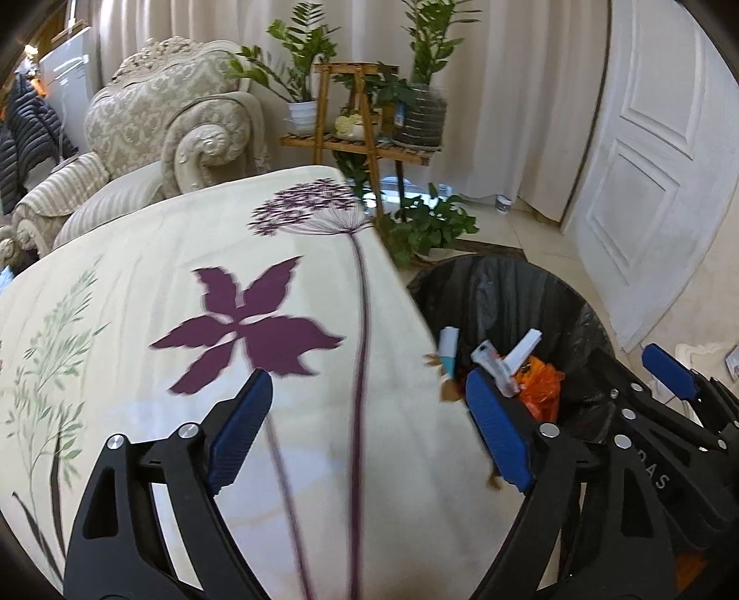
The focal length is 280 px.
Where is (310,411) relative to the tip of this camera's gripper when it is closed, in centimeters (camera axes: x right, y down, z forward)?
(-3.0, 2.3, 0.4)

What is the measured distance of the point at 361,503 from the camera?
0.103 meters

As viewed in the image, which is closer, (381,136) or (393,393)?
(393,393)

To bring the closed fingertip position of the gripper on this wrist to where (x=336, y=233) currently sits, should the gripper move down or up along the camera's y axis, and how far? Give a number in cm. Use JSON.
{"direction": "up", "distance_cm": 9.0}

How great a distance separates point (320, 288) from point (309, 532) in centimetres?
15.0

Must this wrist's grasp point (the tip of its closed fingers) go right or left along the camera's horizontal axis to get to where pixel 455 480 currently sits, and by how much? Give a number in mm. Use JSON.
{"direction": "right", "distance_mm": 41}

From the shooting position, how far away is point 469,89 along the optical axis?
1.075 m

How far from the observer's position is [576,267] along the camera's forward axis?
1.227 m

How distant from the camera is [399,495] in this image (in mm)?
107

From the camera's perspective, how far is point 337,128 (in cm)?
84.4

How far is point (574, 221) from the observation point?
1.312 m

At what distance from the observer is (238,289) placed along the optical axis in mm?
195

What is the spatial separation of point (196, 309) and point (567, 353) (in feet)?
1.338

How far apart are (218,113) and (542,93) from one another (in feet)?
4.871

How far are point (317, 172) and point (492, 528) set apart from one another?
385 mm

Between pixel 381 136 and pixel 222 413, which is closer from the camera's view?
pixel 222 413

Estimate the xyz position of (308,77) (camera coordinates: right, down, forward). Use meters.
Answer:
(-0.228, -0.815, 0.802)

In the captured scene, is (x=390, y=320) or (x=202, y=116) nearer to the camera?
(x=390, y=320)

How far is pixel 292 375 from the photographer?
0.486 ft

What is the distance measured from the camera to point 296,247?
0.224 m

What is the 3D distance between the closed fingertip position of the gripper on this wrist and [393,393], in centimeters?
2.4

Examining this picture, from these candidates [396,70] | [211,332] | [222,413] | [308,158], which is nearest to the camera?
[222,413]

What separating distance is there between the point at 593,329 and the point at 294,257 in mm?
347

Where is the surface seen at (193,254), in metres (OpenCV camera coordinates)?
(-0.165, -0.041, 0.226)

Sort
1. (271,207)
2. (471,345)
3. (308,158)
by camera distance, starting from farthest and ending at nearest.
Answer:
(308,158) → (471,345) → (271,207)

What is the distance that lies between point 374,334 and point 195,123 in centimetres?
89.0

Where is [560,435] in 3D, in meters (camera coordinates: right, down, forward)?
(0.056, 0.041, 0.063)
